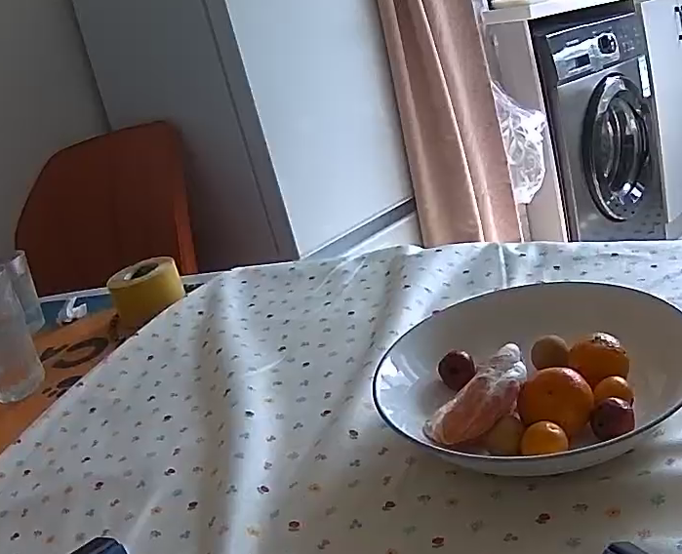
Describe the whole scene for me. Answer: A table covered with a white cloth with a small scattered print holds a wide white bowl of orange and dark red fruit. A roll of tape and some clear glasses sit on the left, next to an orange-brown chair. Behind the table are a pale cabinet-like panel, a pinkish curtain and a front-loading washing machine.
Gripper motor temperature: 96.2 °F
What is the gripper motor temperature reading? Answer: The gripper motor temperature reads 96.2 °F.
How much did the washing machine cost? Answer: I can't tell what the washing machine cost from a photo.
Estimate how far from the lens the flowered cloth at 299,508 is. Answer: 16.4 inches
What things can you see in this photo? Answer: I can see a bowl of fruit, a patterned tablecloth, a roll of yellow tape, clear glasses, a chair, a curtain and a washing machine.
